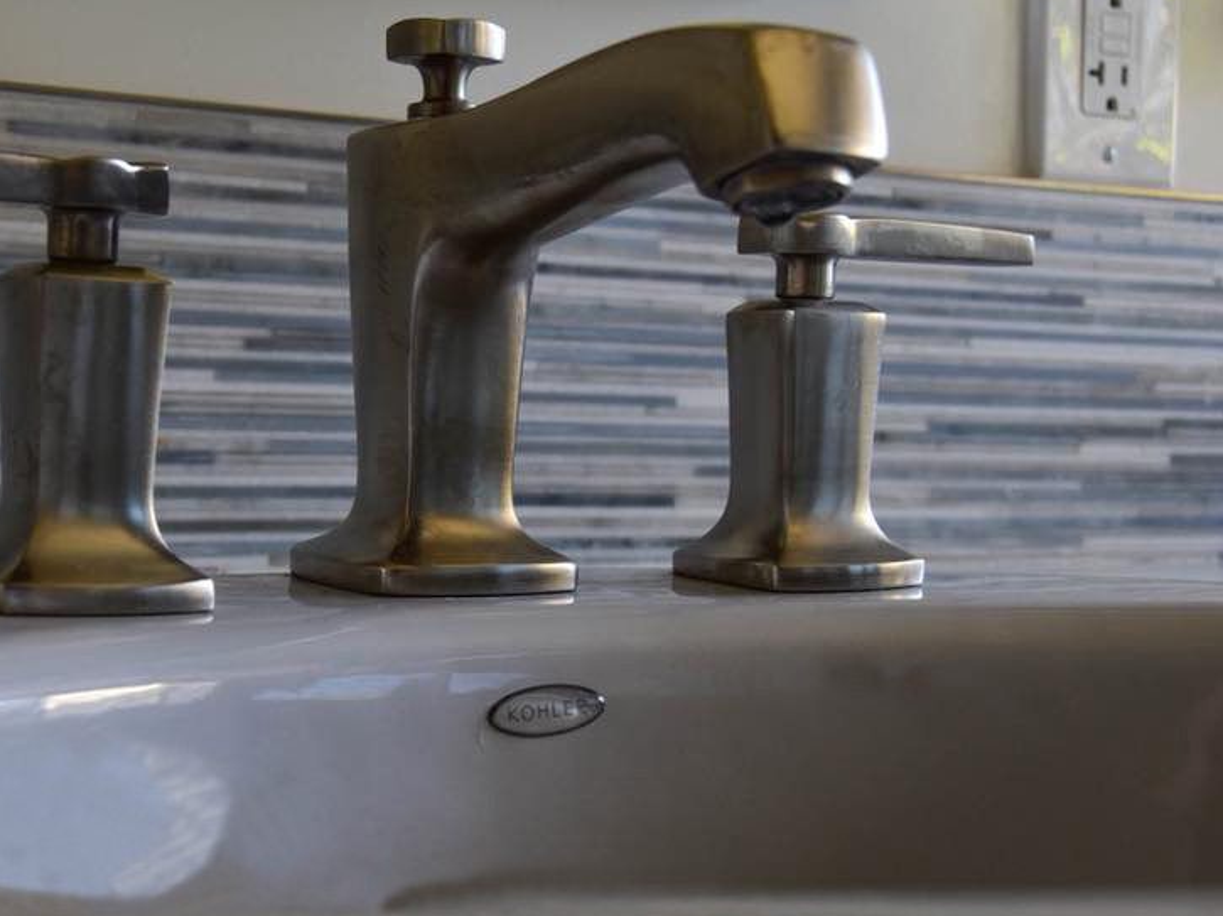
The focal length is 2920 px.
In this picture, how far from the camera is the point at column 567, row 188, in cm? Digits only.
57.1
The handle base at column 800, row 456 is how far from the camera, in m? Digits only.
0.636
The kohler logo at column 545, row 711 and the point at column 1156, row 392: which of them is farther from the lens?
point at column 1156, row 392
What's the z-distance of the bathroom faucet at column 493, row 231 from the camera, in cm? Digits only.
58.8
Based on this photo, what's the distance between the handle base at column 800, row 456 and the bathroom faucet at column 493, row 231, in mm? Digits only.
94
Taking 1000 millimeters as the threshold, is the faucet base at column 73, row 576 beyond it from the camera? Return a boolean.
false
